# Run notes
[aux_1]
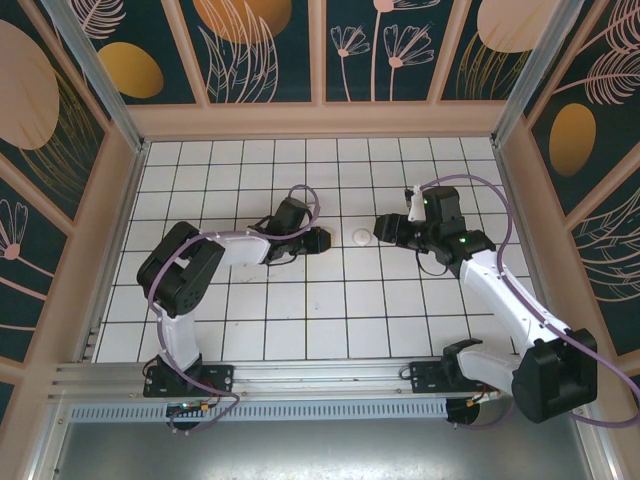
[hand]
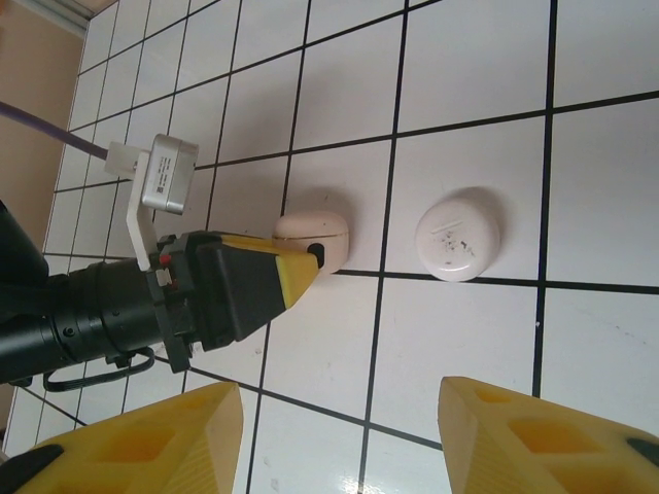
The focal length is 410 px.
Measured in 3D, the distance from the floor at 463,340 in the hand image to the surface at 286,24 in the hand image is 32.5 cm.
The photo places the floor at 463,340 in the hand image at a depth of 24.1 cm.
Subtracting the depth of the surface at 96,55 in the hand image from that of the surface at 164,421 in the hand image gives -56.8 cm.
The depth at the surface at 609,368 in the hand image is 19.8 cm.
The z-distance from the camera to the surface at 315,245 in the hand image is 27.1 cm.
